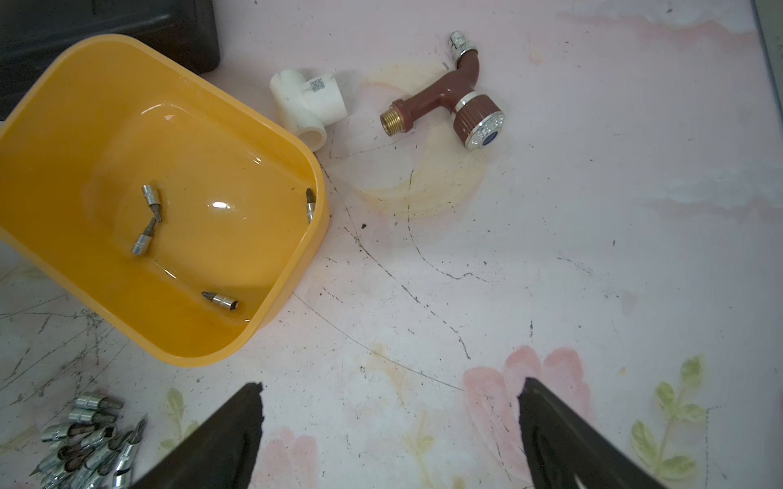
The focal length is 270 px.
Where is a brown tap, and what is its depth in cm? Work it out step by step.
Pixel: (477, 114)
Endpoints: (428, 86), (491, 141)
Size in the image = √((491 - 428)² + (141 - 86)²) = 84 px
True size ≈ 7.3 cm
Depth = focal length × true size / size in the image = 270 × 7.3 / 84 = 23.5 cm
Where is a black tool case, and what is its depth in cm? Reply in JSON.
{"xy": [175, 39], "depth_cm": 23.6}
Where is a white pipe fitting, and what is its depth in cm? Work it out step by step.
Pixel: (311, 106)
Endpoints: (279, 118), (341, 95)
Size in the image = √((341 - 279)² + (118 - 95)²) = 66 px
True size ≈ 5.7 cm
Depth = focal length × true size / size in the image = 270 × 5.7 / 66 = 23.3 cm
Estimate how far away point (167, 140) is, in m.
0.267
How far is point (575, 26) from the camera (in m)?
0.278
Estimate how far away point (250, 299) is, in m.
0.242
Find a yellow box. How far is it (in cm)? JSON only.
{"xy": [118, 123], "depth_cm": 25.9}
